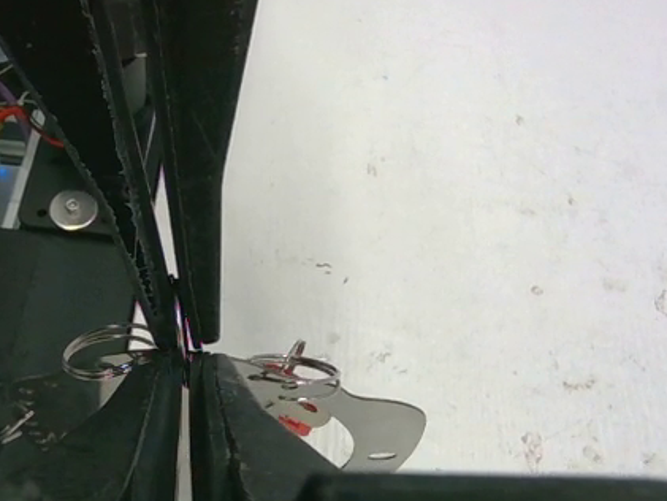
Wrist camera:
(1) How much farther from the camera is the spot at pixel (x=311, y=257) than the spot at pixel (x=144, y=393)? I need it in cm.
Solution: It's 31.3 cm farther away.
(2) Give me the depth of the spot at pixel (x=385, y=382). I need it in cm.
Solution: Looks like 39.5 cm.
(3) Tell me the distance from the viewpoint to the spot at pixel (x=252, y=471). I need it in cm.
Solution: 8.3 cm.
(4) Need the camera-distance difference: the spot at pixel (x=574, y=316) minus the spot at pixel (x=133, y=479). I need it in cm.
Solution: 36.3 cm more distance.
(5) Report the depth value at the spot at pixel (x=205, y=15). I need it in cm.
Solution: I'd say 10.1 cm.
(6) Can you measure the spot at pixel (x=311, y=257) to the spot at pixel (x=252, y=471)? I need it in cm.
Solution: The distance is about 34.5 cm.
